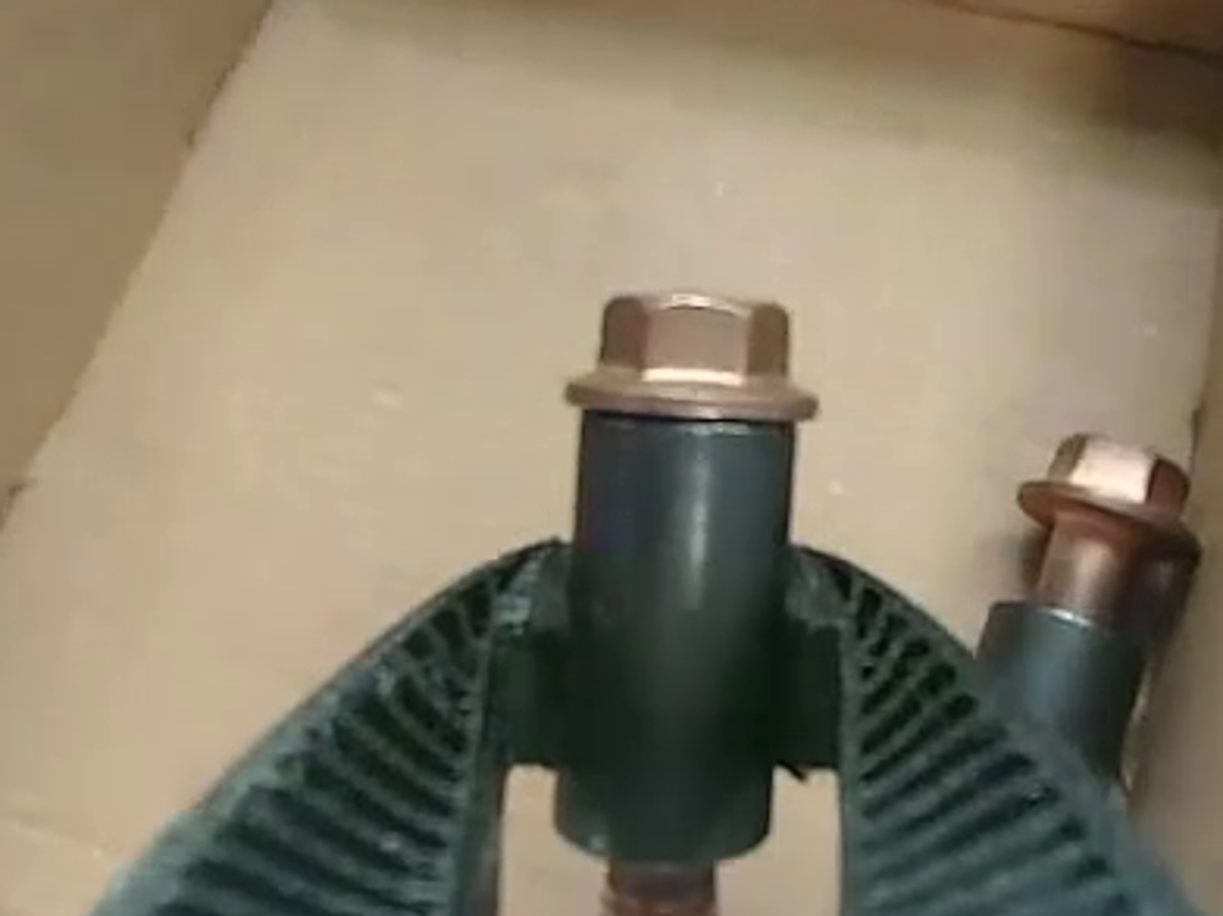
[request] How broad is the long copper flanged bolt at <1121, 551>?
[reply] 2.0 cm
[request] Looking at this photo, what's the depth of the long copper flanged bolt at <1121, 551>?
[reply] 15.8 cm
